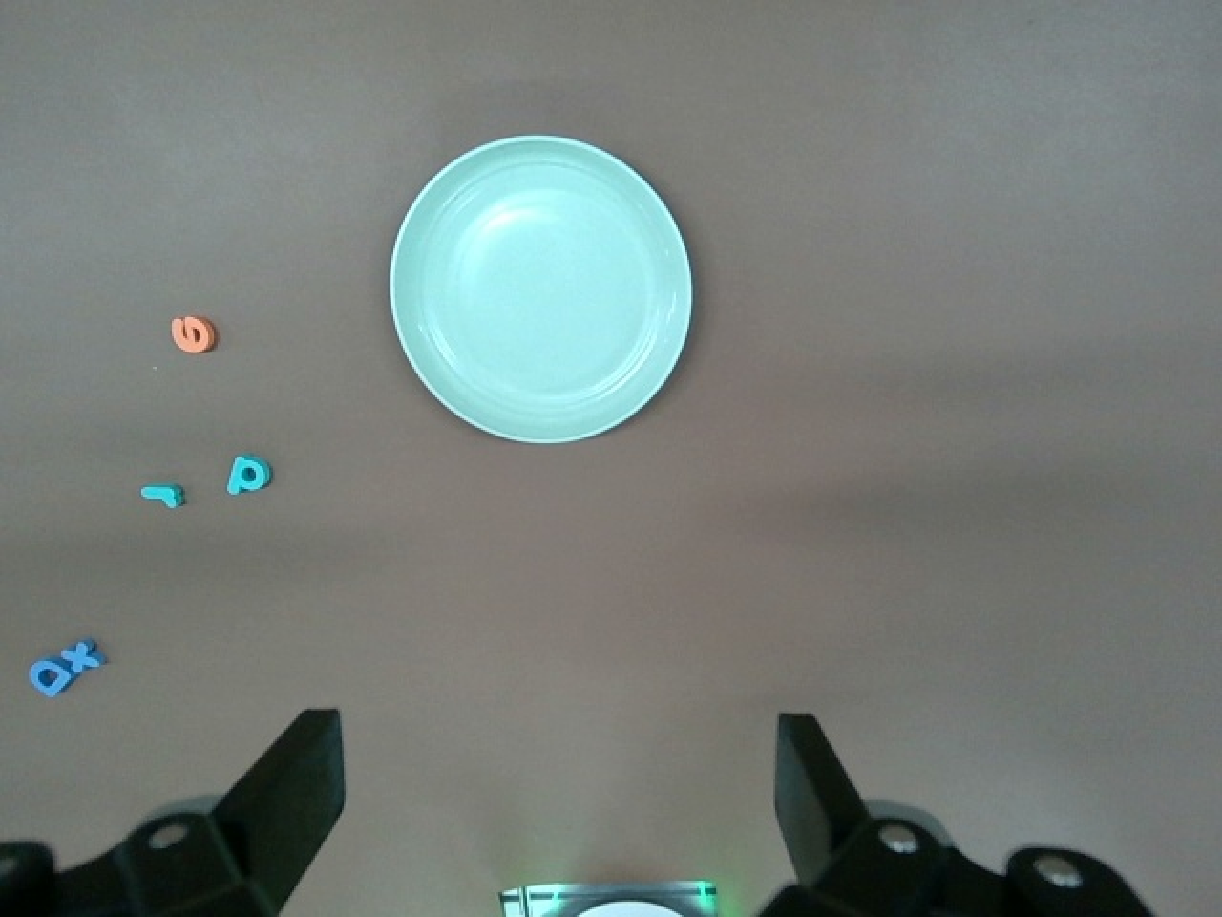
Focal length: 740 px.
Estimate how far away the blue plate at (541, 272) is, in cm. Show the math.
True size ≈ 19.9 cm
Edges: (540, 136), (540, 442)
Apparent size = 442 - 136 = 306 px
Distance from the camera = focal length · true size / apparent size = 740 · 19.9 / 306 = 48.1 cm
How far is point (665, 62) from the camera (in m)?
0.463
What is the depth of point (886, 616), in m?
0.579
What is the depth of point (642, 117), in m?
0.474
